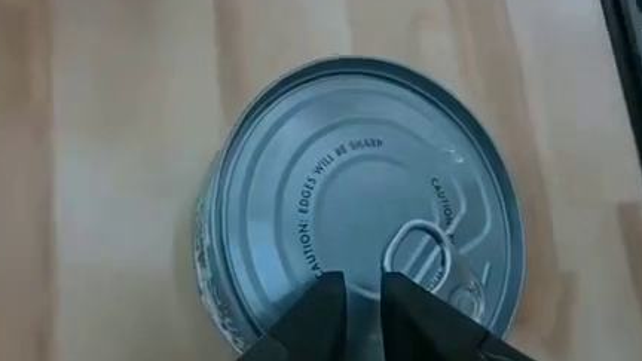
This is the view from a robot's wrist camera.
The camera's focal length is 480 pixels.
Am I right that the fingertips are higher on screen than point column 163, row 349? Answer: Yes.
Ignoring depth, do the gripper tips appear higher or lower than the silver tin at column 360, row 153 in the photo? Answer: Lower.
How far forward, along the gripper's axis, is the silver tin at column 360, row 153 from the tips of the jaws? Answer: 1.7 cm.
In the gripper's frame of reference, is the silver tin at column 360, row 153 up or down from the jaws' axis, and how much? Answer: Up by 2.8 cm.
